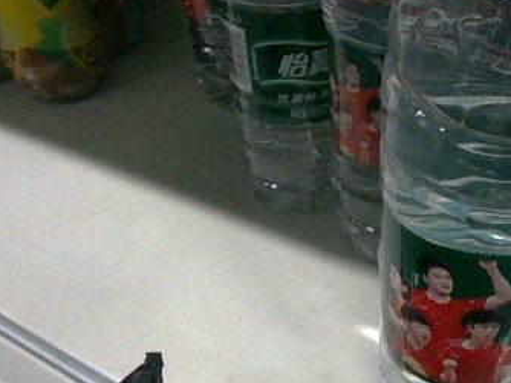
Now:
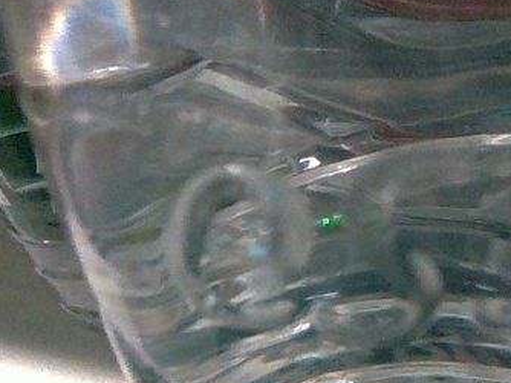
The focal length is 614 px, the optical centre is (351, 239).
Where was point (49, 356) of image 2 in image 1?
[230, 215]
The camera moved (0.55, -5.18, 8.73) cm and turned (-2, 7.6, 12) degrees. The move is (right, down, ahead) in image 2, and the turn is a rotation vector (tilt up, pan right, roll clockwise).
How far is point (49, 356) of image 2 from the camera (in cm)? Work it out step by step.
Match in image 1: (230, 215)
Lens distortion: small
With the camera's turn undone = (230, 215) rotated by (2, -7.6, -12) degrees = (138, 228)
Disparity in y = 228 - 356 = -128 px
Pixels from centre = 228 - 239 = -11 px
Depth = (focal length * move down - pixels from centre * move ahead) / disparity = (614 * (-5.18) - (-11) * 8.73) / (-128) = (-3180.52 - (-96.03)) / (-128) = -3084.49 / (-128) = 24.1 cm
